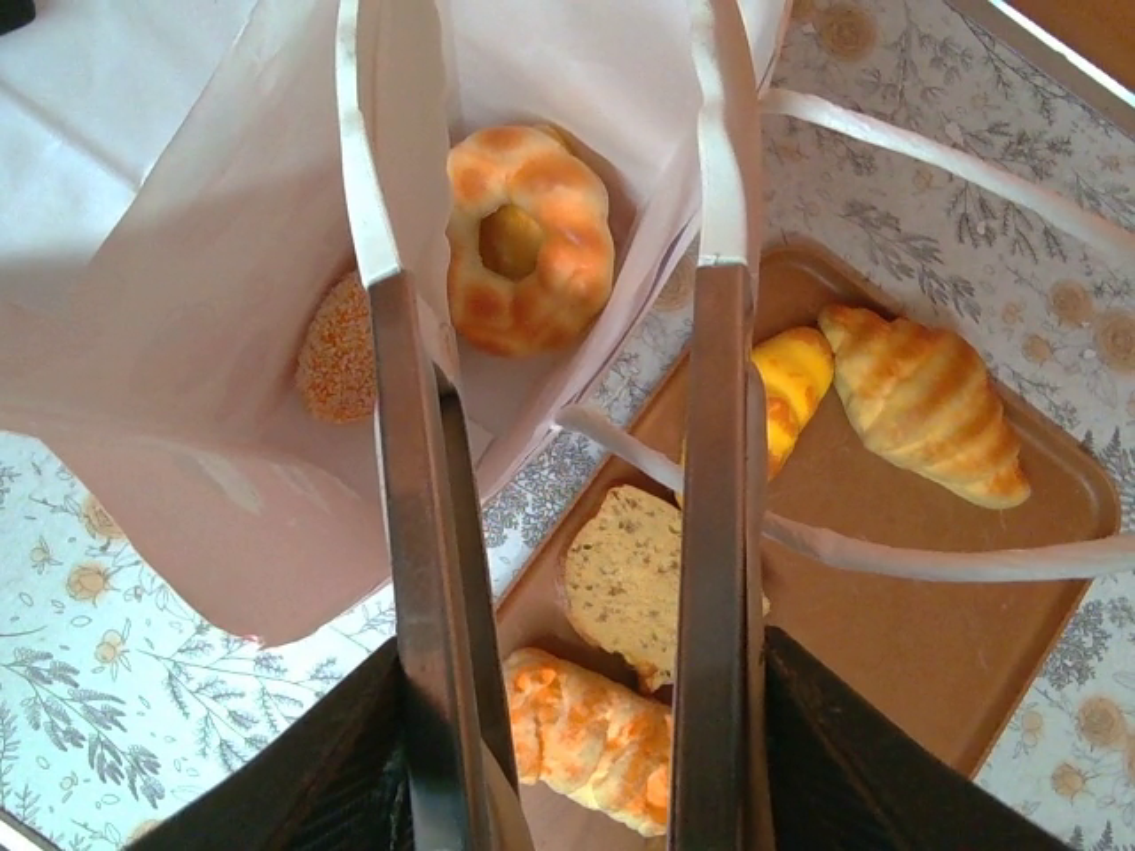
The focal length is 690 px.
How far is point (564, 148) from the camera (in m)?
0.310
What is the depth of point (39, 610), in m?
0.361
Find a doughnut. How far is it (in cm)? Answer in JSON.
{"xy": [529, 282], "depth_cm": 31.6}
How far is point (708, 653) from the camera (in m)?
0.078
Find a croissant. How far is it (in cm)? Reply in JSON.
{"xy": [924, 406], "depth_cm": 35.6}
